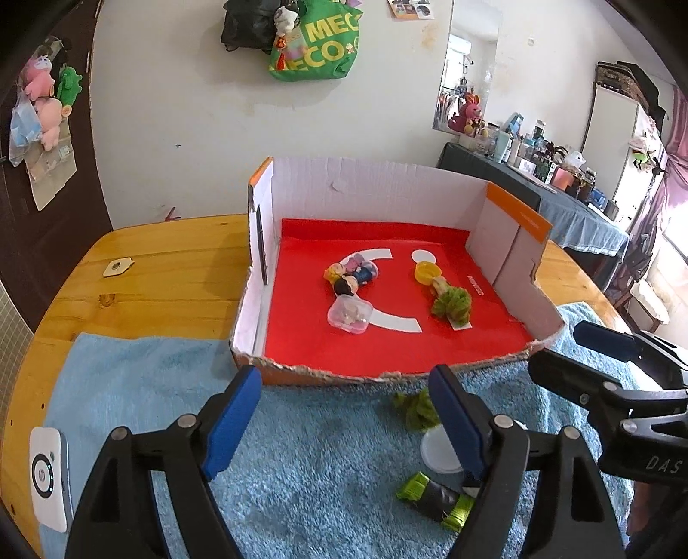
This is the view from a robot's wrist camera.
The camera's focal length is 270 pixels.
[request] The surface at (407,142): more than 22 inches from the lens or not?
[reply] Yes.
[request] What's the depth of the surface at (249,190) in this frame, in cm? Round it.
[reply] 17 centimetres.
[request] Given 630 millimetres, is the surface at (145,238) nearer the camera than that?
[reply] Yes.
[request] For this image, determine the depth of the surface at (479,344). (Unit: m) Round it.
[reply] 0.22 metres.
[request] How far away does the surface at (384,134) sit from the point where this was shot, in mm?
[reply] 1060 millimetres.
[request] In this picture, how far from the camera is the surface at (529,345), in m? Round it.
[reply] 0.16 metres.
